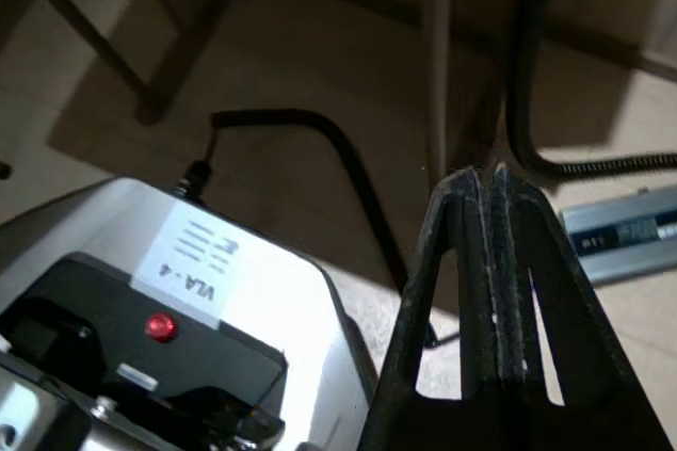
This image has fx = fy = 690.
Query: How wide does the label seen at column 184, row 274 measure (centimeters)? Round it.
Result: 10 cm
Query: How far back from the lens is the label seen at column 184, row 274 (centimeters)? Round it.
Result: 69 cm
